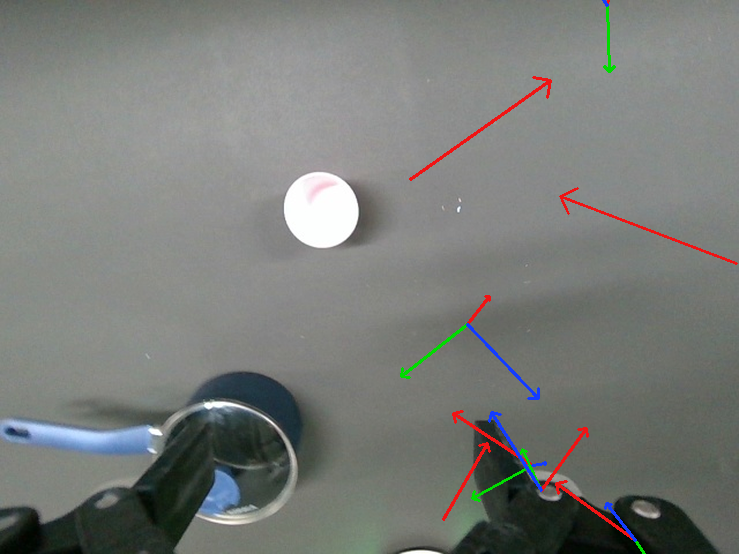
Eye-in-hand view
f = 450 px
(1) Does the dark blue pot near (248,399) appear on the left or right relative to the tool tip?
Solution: left
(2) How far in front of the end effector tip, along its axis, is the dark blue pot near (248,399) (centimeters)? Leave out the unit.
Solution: 37.1
